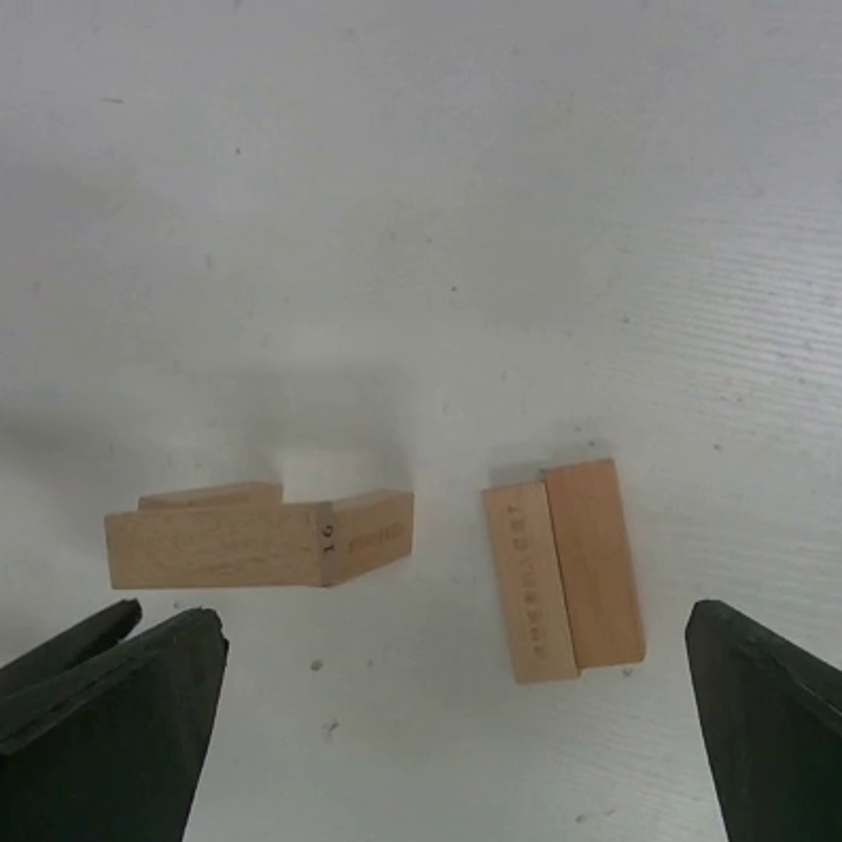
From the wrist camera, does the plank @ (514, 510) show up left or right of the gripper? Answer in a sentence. With the gripper as reference, the plank @ (514, 510) sits to the right.
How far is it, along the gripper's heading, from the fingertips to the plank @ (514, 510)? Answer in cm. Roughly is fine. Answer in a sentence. In the pointing direction, the distance still to close between the jaws and the plank @ (514, 510) is 12 centimetres.
